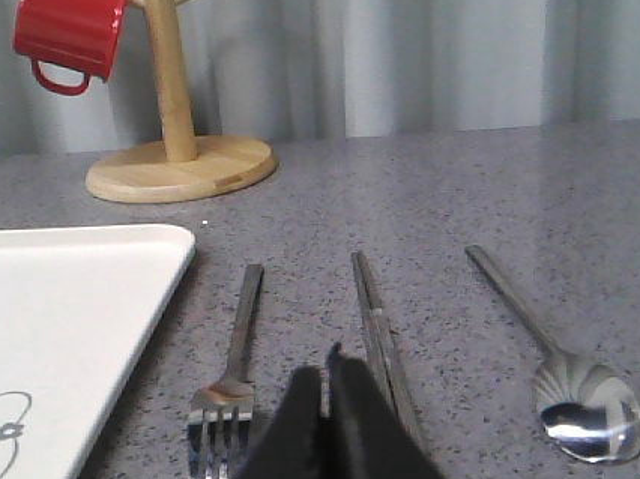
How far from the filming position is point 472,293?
37.4 centimetres

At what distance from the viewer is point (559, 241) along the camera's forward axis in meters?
0.426

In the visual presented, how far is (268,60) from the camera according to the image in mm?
649

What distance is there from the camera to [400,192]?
0.521 meters

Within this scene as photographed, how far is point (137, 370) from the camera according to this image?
0.329m

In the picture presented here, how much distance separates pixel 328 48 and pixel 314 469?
60.0cm

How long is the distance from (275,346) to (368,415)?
0.811 ft

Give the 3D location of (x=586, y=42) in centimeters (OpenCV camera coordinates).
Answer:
(23.2, -17.1, 64.3)

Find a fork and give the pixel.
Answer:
(230, 376)

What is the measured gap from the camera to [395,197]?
51.1 cm

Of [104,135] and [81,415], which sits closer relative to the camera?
[81,415]

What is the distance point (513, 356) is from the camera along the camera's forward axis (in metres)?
0.318

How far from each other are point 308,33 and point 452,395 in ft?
1.430

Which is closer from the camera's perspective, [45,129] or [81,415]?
[81,415]

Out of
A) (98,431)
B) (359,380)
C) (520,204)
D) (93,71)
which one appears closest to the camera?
(359,380)

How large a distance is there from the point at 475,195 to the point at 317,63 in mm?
231

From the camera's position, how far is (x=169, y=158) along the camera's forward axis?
59.3 cm

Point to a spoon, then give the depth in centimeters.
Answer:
(564,376), 30.0 centimeters

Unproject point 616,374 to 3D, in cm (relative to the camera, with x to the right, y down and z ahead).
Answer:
(11.9, 5.4, 30.0)
